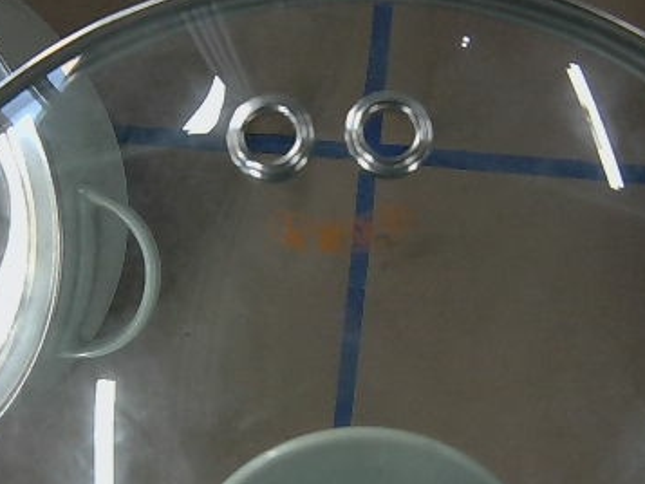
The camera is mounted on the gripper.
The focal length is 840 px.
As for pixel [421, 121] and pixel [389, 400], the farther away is pixel [389, 400].
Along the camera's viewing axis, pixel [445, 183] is 0.429 metres out.
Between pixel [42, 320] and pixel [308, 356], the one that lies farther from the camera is pixel [308, 356].
